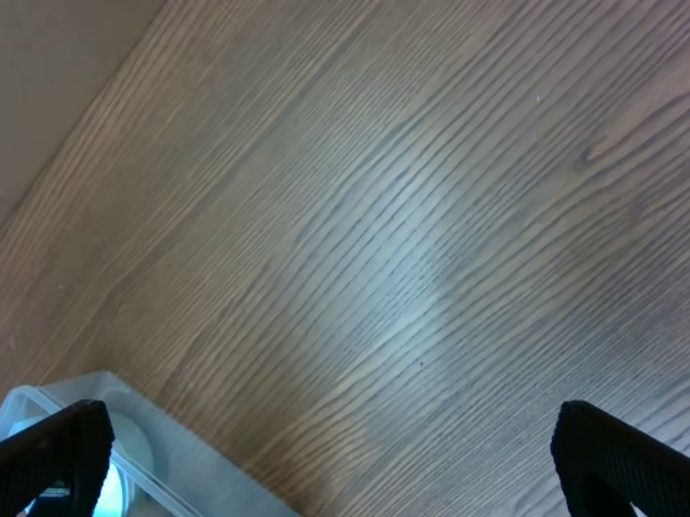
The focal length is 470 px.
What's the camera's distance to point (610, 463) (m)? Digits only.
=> 0.078
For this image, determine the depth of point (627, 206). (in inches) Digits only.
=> 13.7
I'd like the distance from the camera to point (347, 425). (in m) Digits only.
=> 0.410
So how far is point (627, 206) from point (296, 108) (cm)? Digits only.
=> 27.3
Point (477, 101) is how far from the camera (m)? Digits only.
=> 0.371
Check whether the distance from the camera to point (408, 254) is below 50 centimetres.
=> Yes.
